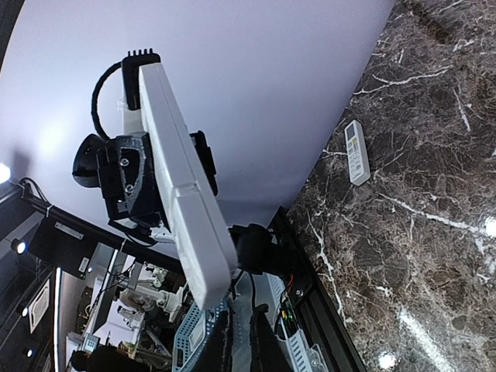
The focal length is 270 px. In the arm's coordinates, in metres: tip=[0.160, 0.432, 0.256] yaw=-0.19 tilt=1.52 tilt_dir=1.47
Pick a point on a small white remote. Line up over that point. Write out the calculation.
Small white remote: at (359, 168)
Spot straight below the gripper: (241, 321)
Gap right in the image ≈ 0.002 m
Gap up in the image ≈ 0.331 m
Image right, in the arm's axes = (cos(yaw), sin(yaw)) = (cos(-0.19), sin(-0.19)) = (0.982, -0.189)
Image up, in the arm's axes = (-sin(yaw), cos(yaw)) = (0.189, 0.982)
Move = gap right · image right + gap up · image up = 0.002 · (0.982, -0.189) + 0.331 · (0.189, 0.982) = (0.065, 0.325) m
Target = tip + move = (0.160, 0.432) + (0.065, 0.325) = (0.225, 0.757) m
Distance to move = √(0.065² + 0.325²) = 0.331 m
Lined up before the move (within 0.02 m)? 0.331 ≥ 0.02, so no
